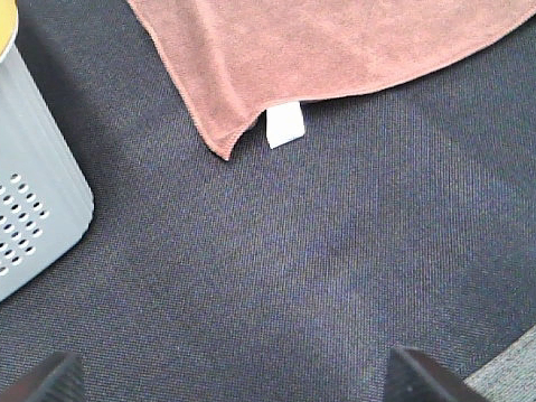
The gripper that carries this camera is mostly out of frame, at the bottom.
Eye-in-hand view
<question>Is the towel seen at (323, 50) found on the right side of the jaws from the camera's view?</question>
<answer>Yes</answer>
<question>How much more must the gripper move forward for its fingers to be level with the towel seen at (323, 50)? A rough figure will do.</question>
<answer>38 cm</answer>
